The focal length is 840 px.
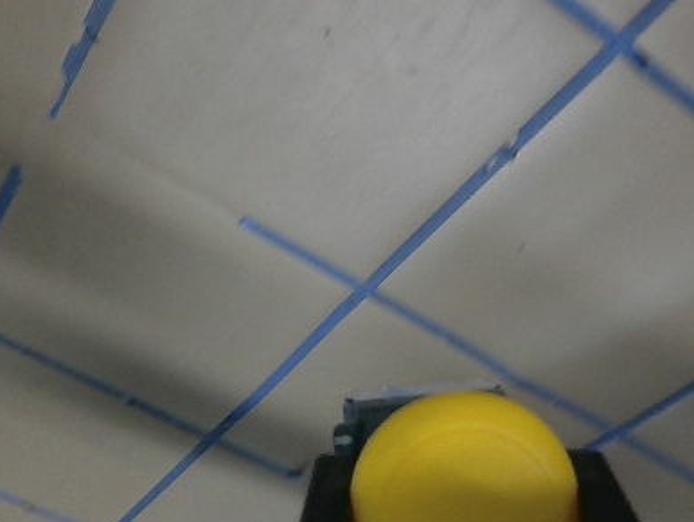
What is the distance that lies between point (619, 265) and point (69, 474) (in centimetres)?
44.5

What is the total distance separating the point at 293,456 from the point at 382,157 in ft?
0.86

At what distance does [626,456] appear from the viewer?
1.935ft

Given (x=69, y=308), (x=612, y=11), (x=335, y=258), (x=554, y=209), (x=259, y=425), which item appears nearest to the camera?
(x=612, y=11)

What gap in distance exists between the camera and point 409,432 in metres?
0.15

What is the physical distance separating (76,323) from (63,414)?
9.3cm

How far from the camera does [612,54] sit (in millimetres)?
416

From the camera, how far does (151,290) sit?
1.799 feet

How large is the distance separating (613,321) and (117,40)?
13.22 inches

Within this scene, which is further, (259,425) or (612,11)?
(259,425)

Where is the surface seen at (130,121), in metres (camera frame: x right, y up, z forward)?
(-0.122, 0.079, 0.475)

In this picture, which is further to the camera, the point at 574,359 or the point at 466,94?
the point at 574,359

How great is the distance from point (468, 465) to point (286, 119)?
343 millimetres

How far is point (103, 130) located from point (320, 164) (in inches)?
4.92

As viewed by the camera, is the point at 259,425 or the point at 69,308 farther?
the point at 259,425

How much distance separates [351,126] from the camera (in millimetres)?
459

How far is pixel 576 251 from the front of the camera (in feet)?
1.61

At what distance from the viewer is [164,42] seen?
0.44 meters

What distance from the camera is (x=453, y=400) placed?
15.0cm

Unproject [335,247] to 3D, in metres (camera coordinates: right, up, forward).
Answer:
(-0.007, 0.008, 0.511)

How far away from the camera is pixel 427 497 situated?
142mm

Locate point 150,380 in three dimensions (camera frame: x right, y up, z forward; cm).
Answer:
(-13.6, -8.3, 59.9)

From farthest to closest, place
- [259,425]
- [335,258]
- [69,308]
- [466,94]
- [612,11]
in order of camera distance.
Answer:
[259,425]
[69,308]
[335,258]
[466,94]
[612,11]
